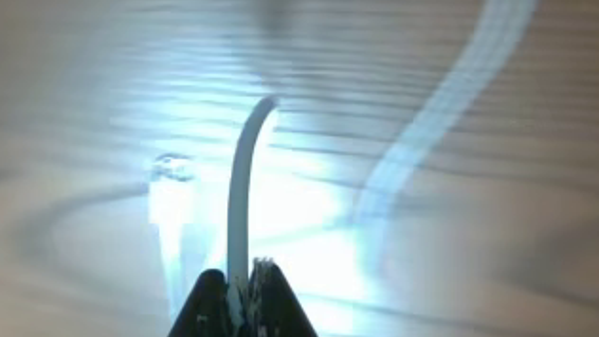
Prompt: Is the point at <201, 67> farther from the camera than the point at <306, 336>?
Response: Yep.

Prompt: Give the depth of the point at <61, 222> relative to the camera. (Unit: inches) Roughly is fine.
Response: 12 inches.

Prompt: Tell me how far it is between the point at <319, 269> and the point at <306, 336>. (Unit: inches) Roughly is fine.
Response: 9 inches.

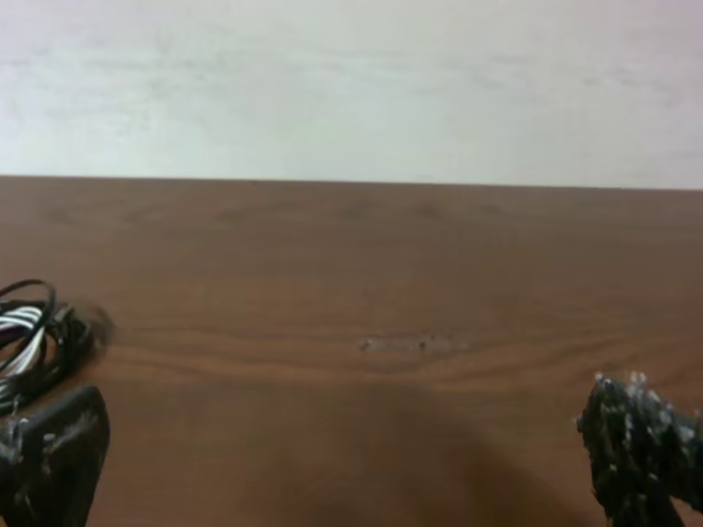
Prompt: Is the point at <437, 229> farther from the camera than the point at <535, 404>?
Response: Yep.

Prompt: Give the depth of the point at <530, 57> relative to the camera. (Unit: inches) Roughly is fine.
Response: 21 inches.

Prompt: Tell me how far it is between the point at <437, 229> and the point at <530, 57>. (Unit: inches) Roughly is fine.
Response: 9 inches.

